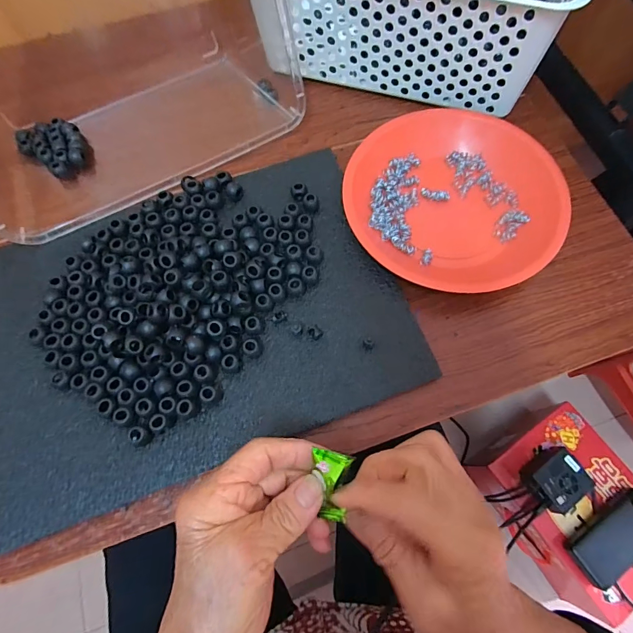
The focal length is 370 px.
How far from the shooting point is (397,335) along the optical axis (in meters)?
0.301

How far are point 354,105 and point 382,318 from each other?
258 millimetres

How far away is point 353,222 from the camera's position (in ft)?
1.078

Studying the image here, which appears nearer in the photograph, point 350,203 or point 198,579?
point 198,579

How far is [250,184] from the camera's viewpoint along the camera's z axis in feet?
1.229

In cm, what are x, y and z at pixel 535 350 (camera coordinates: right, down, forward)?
(18.4, 2.8, 30.2)

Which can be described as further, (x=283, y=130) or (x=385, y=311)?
(x=283, y=130)

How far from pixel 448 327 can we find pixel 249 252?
0.183 meters

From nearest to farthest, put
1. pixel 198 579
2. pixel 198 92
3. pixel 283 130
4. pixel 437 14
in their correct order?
1. pixel 198 579
2. pixel 437 14
3. pixel 283 130
4. pixel 198 92

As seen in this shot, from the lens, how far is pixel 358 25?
35.5cm

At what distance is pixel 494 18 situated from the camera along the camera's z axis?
30.7 cm

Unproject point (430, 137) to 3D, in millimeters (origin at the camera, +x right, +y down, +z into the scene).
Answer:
(116, -179, 374)

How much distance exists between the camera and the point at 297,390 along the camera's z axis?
11.48 inches

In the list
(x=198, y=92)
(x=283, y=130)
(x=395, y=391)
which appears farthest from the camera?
(x=198, y=92)

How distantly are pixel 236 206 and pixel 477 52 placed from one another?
26.1cm

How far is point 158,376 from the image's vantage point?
290 millimetres

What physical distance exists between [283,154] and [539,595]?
2.789 ft

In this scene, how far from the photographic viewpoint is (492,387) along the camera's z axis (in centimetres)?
29.2

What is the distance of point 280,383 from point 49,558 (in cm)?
19.8

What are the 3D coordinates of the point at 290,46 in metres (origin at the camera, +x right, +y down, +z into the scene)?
(-0.025, -0.278, 0.397)

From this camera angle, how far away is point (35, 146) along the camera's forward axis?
399 mm

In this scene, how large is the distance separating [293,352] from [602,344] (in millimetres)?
257

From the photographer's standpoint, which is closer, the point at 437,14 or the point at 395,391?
the point at 395,391
